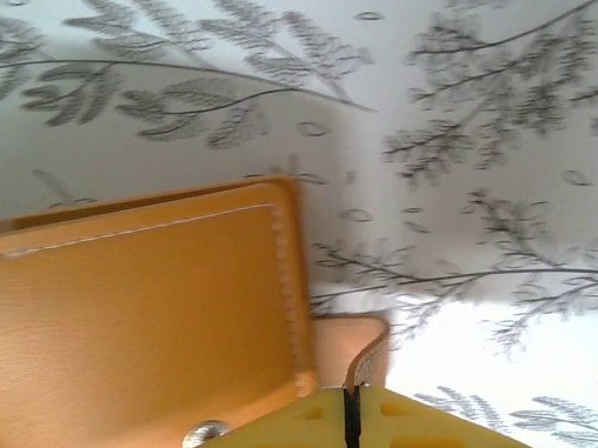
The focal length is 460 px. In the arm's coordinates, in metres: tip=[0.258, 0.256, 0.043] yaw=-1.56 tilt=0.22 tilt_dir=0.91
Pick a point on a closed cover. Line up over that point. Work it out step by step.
Closed cover: at (131, 318)
Going straight down, the gripper lands at: (369, 334)
Error right in the picture ≈ -0.042 m
Error up in the picture ≈ 0.020 m
Picture right, in the arm's axes = (cos(yaw), sin(yaw)) = (cos(-1.56), sin(-1.56)) = (0.011, -1.000)
Picture up, in the arm's axes = (-sin(yaw), cos(yaw)) = (1.000, 0.011)
Move = error right × picture right + error up × picture up = -0.042 × (0.011, -1.000) + 0.020 × (1.000, 0.011) = (0.020, 0.042) m
New position = tip + move = (0.258, 0.256) + (0.020, 0.042) = (0.278, 0.298) m
Length of the move = √(0.020² + 0.042²) = 0.047 m
Already lined up (within 0.02 m)? 0.047 ≥ 0.02, so no
